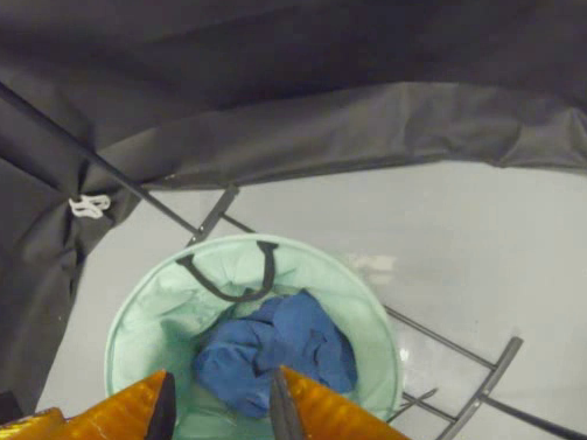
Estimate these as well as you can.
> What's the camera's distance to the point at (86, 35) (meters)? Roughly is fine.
0.47 meters
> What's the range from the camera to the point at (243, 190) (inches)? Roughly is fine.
35 inches
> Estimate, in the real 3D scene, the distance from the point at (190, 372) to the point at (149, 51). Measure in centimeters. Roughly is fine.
58 centimeters
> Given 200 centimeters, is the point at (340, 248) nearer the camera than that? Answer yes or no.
Yes
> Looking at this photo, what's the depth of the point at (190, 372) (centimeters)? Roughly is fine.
45 centimeters
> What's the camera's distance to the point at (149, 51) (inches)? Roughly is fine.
22 inches
